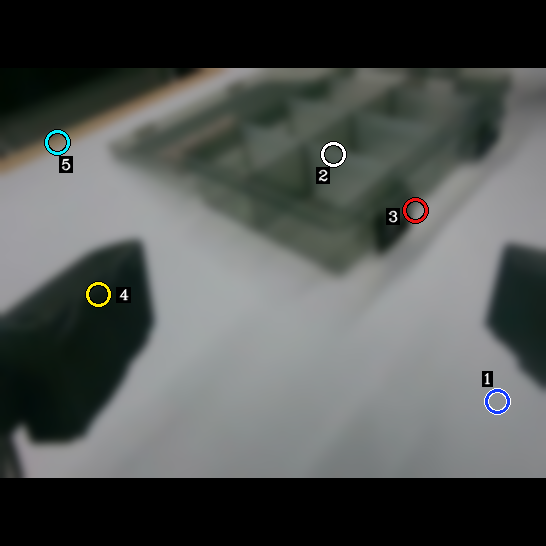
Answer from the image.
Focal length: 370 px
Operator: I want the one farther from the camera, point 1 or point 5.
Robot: Point 5, I'd say.
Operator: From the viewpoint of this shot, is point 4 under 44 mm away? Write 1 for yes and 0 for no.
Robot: 0
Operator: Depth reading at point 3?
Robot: 227 mm from the camera.
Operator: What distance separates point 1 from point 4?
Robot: Around 145 mm, point to point.
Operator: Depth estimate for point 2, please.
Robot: Looks like 211 mm.
